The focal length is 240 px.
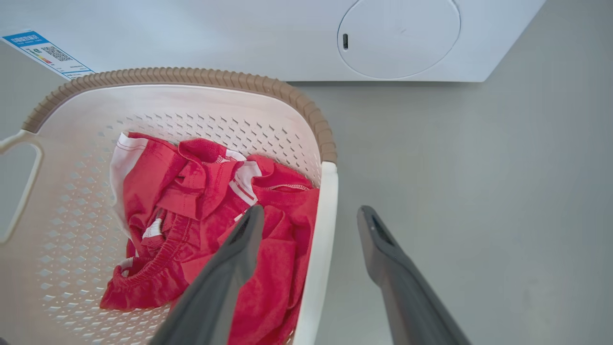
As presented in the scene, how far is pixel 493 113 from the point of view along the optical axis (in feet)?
0.64

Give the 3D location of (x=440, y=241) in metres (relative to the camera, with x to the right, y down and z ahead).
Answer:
(0.110, 0.038, 0.194)

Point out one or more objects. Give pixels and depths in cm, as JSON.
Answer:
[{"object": "white washer", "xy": [239, 34], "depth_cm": 20.6}]

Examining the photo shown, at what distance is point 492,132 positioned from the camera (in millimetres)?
195

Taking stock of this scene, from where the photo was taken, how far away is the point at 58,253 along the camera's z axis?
0.690 feet

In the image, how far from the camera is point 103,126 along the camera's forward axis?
0.21m

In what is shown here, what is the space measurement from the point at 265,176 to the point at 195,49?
0.15 m

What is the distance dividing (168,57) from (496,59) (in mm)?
305

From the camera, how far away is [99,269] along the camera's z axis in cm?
23.5

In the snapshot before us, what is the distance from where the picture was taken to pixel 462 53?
6.97 inches

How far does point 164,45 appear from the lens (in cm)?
23.8

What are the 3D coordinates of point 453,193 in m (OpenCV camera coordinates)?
(0.122, -0.001, 0.196)

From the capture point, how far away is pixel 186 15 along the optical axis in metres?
0.20

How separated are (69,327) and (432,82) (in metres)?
0.38

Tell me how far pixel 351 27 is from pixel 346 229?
16.2 cm
